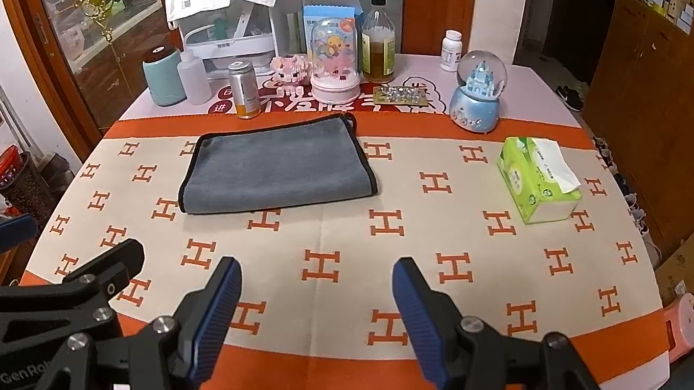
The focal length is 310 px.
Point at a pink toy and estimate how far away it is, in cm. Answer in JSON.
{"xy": [291, 68], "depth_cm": 63.5}
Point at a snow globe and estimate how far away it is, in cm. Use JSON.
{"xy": [481, 73], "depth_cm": 48.7}
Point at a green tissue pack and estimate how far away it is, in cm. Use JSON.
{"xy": [544, 188], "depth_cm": 36.5}
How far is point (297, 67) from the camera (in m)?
0.636
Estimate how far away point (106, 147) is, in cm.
61.6
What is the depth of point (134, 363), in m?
0.064
